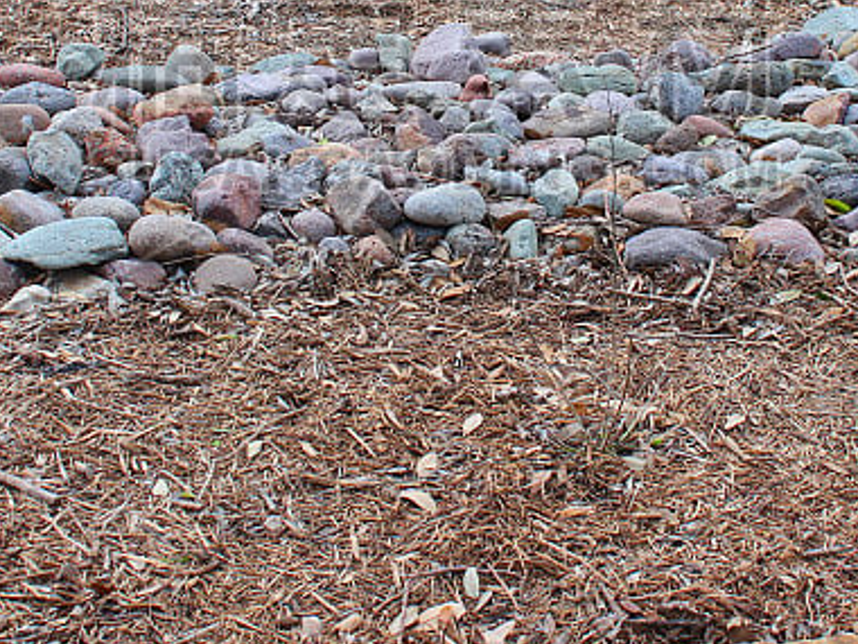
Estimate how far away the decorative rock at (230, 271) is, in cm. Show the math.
Edge pixels: (192, 274), (259, 273)
True span ≈ 14.4 cm
Apparent span = sqrt((259 - 192)^2 + (274 - 273)^2) = 67 px
Focal length ≈ 1550 px
Depth = focal length * true span / apparent span = 1550 * 14.4 / 67 = 333.1 cm
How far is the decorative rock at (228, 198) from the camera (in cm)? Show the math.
Edge pixels: (192, 201), (262, 201)
True span ≈ 16.2 cm
Apparent span = 262 - 192 = 70 px
Depth = focal length * true span / apparent span = 1550 * 16.2 / 70 = 358.7 cm
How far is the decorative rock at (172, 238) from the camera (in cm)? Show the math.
Edge pixels: (126, 237), (217, 237)
True span ≈ 20.0 cm
Apparent span = 217 - 126 = 91 px
Depth = focal length * true span / apparent span = 1550 * 20.0 / 91 = 340.7 cm
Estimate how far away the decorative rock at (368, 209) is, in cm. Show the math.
Edge pixels: (326, 204), (399, 204)
True span ≈ 16.9 cm
Apparent span = 399 - 326 = 73 px
Depth = focal length * true span / apparent span = 1550 * 16.9 / 73 = 358.8 cm
